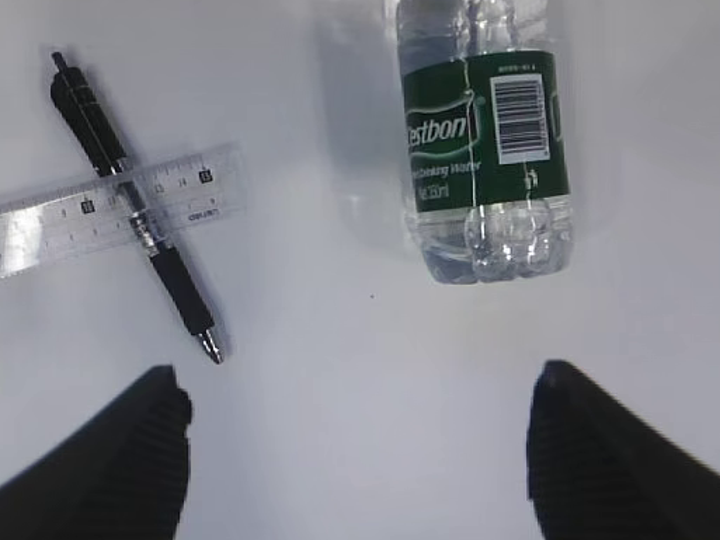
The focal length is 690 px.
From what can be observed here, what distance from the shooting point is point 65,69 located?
11.19 inches

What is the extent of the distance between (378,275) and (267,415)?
79 mm

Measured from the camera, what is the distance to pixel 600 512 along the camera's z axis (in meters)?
0.09

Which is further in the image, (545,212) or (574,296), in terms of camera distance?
(574,296)

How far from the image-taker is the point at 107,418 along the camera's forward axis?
0.320 feet

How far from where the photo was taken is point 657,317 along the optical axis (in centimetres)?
31.3

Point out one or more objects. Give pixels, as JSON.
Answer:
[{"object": "toppled water bottle", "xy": [482, 139]}]

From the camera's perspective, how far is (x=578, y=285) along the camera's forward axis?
1.018 ft

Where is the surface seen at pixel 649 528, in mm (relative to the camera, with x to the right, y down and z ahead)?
(32, 28, 77)

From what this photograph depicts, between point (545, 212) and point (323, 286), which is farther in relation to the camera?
point (323, 286)

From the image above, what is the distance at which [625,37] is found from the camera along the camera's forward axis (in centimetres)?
30.0

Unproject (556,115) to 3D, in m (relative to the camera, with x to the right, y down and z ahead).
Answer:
(0.073, -0.057, 0.254)

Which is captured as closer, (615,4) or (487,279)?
(487,279)

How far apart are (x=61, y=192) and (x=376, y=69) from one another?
0.470ft

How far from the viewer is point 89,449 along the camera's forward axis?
0.293 feet

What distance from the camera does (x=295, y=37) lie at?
29.5 cm

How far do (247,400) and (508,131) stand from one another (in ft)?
0.53
